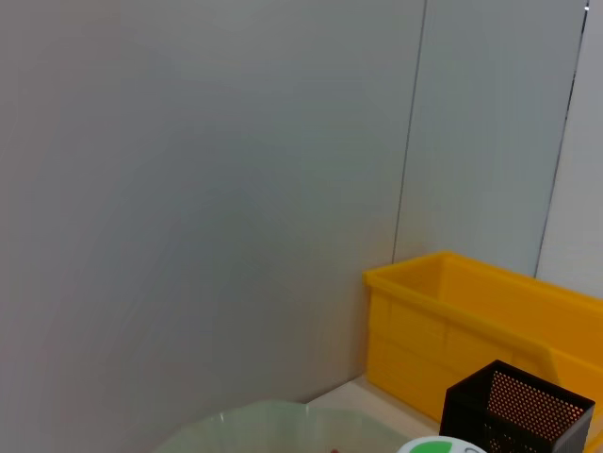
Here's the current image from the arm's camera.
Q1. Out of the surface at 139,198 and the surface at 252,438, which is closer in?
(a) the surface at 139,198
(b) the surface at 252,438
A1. a

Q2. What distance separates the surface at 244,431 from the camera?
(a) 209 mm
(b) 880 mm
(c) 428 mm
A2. c

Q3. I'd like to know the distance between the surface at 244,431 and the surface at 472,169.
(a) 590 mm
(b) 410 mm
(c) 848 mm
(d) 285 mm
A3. b

